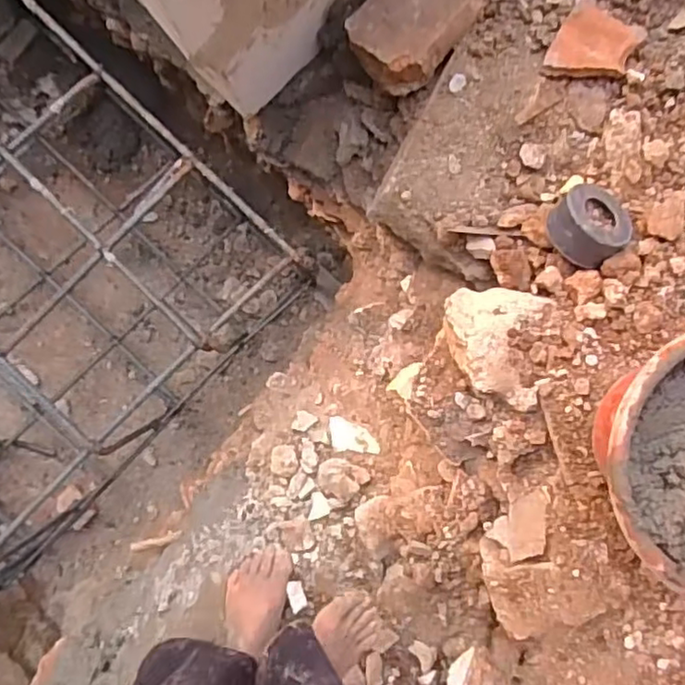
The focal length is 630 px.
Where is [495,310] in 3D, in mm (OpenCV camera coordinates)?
(167, -35, 672)

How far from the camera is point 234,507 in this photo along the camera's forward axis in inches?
38.84

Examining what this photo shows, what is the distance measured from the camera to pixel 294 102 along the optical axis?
0.906m

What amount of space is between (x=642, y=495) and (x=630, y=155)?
0.367 metres

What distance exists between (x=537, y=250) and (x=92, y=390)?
1131mm

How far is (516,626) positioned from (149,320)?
1.056 metres

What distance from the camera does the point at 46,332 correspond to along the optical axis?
4.782 feet

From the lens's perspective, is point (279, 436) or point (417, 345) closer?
point (417, 345)

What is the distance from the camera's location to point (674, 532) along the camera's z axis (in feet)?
1.676

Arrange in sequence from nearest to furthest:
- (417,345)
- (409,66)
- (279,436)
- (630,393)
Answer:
(630,393) → (409,66) → (417,345) → (279,436)

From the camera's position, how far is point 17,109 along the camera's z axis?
1411mm

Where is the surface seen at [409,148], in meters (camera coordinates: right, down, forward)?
(0.081, -0.230, 0.737)

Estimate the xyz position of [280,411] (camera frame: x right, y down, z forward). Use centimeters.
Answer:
(-9.5, 10.9, 101.2)

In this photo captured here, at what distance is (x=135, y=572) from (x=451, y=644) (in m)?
0.547

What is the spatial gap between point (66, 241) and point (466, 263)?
3.465ft

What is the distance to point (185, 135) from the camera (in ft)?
4.697

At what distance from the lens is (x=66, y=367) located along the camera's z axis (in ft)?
4.872

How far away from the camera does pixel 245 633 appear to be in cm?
89.2

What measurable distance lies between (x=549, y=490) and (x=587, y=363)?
0.155m

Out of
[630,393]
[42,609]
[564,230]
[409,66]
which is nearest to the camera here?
[630,393]

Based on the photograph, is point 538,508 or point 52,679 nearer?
point 538,508

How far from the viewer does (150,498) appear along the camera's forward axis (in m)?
1.496

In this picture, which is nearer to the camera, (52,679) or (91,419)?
(52,679)
